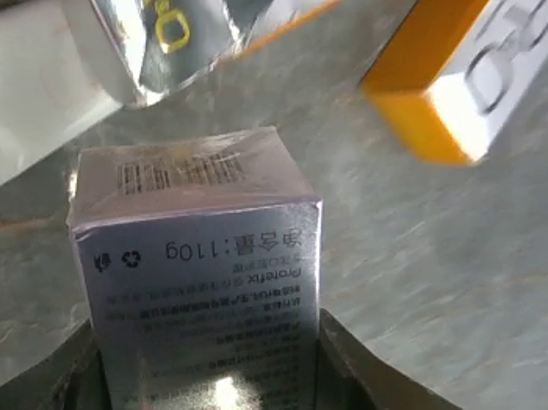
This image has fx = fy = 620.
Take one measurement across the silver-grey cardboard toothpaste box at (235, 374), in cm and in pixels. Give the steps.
Real size ≈ 4.1 cm
Opposite edges: (107, 374), (312, 374)
Size in pixels = 312 - 107 = 205 px
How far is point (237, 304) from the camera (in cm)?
11.2
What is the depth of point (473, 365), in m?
0.356
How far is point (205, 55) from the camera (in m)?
0.192
